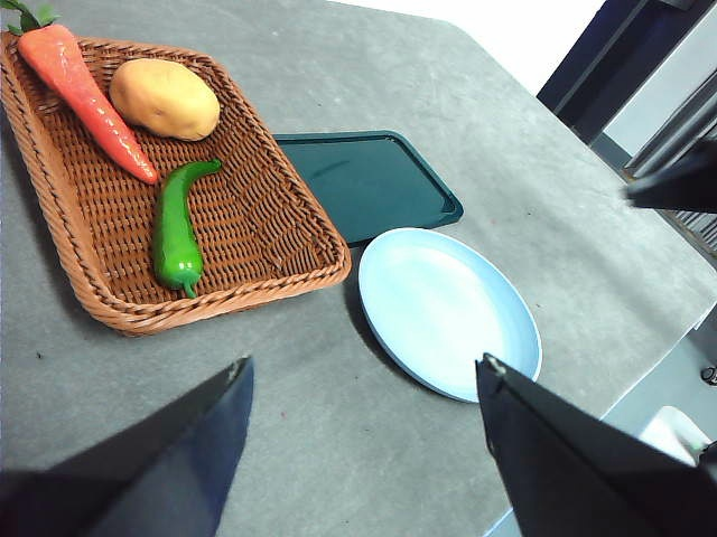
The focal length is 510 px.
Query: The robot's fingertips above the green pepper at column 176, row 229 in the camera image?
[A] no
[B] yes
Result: A
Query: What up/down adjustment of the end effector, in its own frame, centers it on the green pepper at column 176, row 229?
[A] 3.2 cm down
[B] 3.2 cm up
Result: A
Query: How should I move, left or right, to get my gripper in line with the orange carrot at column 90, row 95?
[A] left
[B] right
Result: A
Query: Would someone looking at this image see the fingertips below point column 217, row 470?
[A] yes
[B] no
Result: B
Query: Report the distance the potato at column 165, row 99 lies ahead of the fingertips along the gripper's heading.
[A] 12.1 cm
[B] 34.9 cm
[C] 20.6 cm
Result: B
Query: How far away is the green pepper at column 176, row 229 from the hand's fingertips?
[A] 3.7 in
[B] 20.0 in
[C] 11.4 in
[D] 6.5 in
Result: C
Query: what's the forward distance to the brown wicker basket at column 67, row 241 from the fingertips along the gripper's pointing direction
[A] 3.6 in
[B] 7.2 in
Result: B
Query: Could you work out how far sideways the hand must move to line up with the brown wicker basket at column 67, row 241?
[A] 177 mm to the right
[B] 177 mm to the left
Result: B
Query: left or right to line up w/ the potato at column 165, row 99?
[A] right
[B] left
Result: B
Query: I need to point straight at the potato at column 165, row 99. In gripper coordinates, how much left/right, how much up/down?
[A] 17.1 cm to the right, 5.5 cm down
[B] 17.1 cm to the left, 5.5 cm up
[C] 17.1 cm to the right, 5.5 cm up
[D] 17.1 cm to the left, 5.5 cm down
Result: B
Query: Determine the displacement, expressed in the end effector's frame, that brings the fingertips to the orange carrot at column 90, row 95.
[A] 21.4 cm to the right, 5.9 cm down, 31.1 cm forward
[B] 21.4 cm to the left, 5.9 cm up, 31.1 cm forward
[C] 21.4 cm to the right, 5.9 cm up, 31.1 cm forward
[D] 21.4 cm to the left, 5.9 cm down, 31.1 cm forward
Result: B
